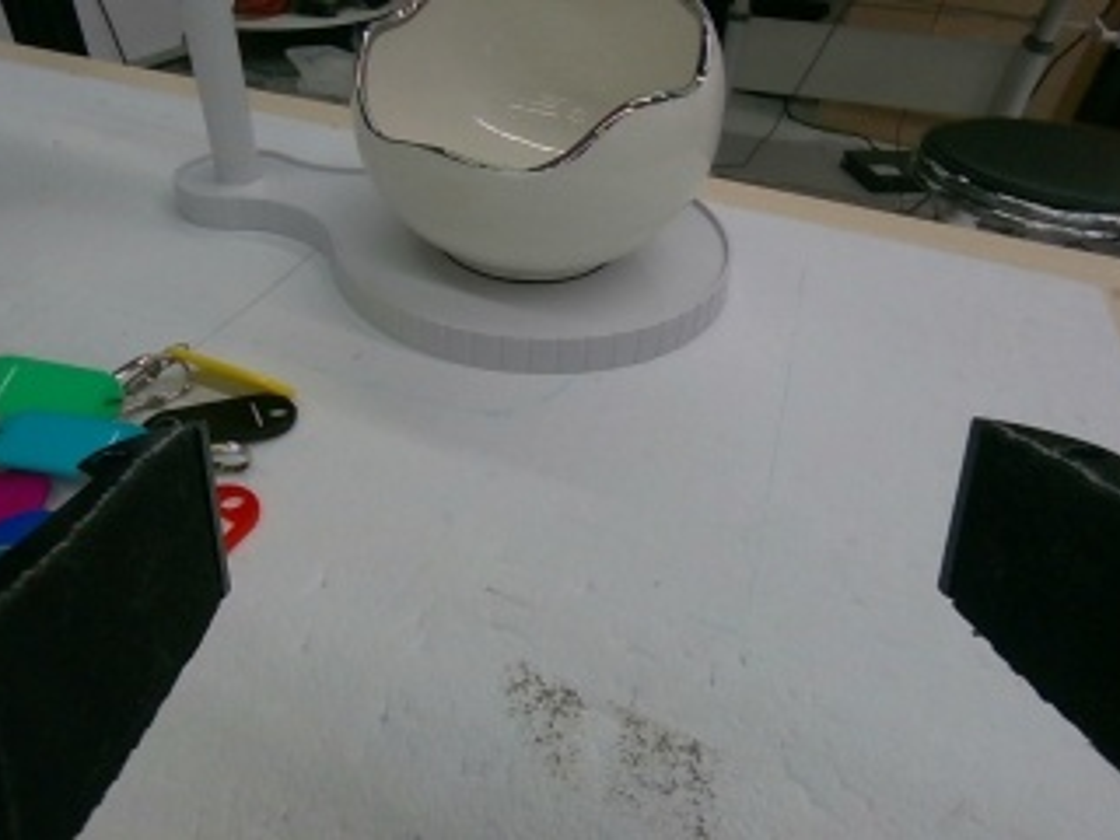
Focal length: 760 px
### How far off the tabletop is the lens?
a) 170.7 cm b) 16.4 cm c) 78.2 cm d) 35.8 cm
b

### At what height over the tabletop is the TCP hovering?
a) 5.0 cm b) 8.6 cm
b

